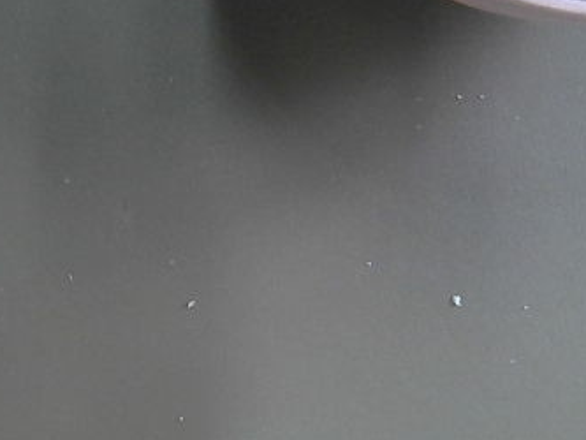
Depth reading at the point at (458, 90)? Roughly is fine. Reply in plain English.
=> The point at (458, 90) is at a depth of 31 centimetres.
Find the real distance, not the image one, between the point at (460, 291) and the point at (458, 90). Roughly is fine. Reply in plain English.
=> Straight-line distance, the point at (460, 291) to the point at (458, 90): 7 centimetres.
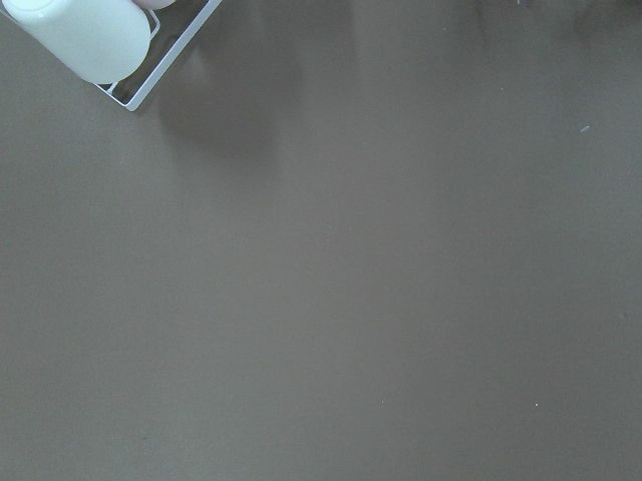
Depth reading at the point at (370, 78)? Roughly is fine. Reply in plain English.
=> The point at (370, 78) is at a depth of 44 centimetres.
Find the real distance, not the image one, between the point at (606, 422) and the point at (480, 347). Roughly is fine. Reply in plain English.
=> Straight-line distance, the point at (606, 422) to the point at (480, 347): 12 centimetres.
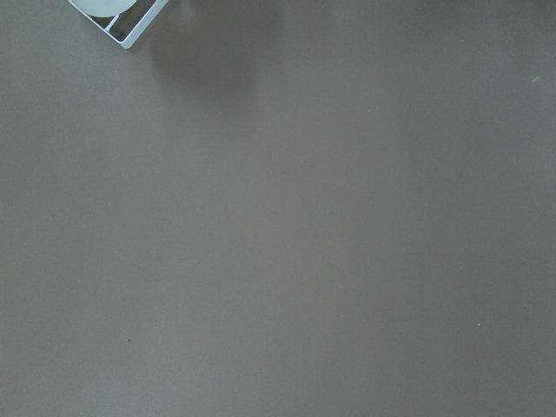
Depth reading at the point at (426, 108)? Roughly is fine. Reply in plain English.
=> The point at (426, 108) is at a depth of 41 centimetres.
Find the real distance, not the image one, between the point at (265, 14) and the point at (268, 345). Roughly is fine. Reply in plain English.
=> Straight-line distance, the point at (265, 14) to the point at (268, 345): 34 centimetres.
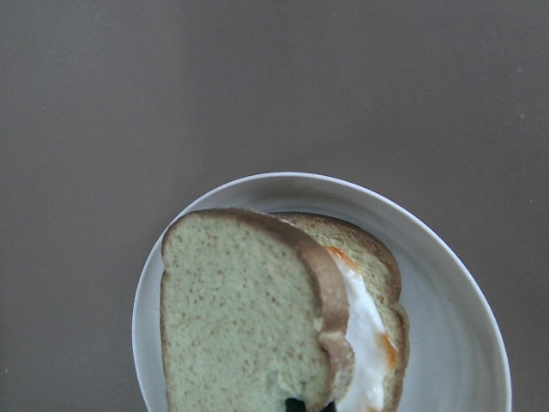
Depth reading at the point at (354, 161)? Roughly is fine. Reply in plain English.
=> The point at (354, 161) is at a depth of 21 centimetres.
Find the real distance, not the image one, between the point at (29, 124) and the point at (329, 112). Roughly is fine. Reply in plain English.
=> Straight-line distance, the point at (29, 124) to the point at (329, 112): 23 centimetres.
